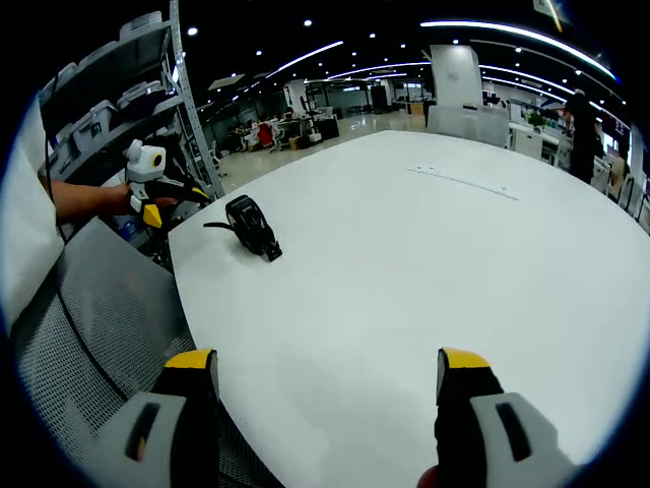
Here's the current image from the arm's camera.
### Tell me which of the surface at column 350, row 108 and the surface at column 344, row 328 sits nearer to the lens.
The surface at column 344, row 328.

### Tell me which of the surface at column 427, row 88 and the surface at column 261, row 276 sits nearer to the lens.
The surface at column 261, row 276.

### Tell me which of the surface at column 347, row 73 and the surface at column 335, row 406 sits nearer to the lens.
The surface at column 335, row 406.

